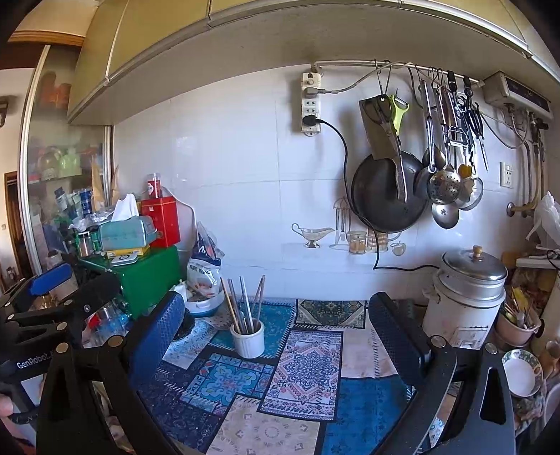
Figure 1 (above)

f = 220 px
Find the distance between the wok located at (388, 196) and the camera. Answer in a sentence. The camera is 0.50 m from the wok located at (388, 196).
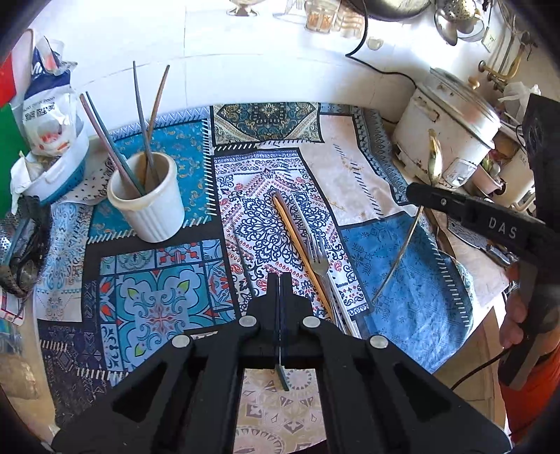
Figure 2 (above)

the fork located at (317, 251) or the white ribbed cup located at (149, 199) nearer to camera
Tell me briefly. Should be the white ribbed cup.
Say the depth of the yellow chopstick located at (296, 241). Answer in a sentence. It's roughly 0.30 m from the lens.
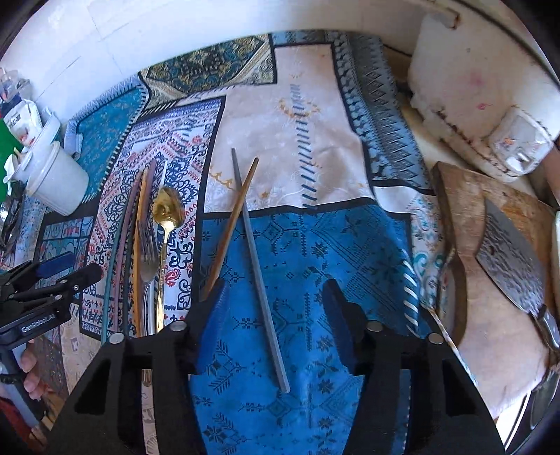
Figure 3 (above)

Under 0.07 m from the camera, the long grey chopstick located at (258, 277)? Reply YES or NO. NO
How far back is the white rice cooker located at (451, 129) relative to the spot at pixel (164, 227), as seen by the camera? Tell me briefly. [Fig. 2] 0.06 m more distance.
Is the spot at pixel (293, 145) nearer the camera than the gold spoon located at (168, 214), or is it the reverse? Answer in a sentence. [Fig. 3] The gold spoon located at (168, 214) is closer.
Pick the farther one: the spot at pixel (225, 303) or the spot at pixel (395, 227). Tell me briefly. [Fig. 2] the spot at pixel (395, 227)
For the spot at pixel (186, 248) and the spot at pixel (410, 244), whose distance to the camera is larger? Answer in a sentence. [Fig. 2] The spot at pixel (410, 244) lies farther out.
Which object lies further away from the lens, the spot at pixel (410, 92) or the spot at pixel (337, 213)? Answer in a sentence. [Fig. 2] It would be the spot at pixel (410, 92).
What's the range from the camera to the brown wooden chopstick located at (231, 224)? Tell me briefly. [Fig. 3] Approximately 0.17 m.
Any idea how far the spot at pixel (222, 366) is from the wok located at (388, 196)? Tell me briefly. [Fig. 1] Approximately 0.60 m.
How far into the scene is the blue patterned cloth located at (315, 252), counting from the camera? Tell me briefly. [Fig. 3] Looks like 0.16 m.
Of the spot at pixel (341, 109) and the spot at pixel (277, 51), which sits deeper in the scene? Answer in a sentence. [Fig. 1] I'd go with the spot at pixel (341, 109).
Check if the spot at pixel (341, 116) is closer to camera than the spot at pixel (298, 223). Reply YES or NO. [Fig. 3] NO
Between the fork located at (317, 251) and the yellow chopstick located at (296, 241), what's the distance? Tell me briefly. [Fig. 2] Best guess: 0.03 m.
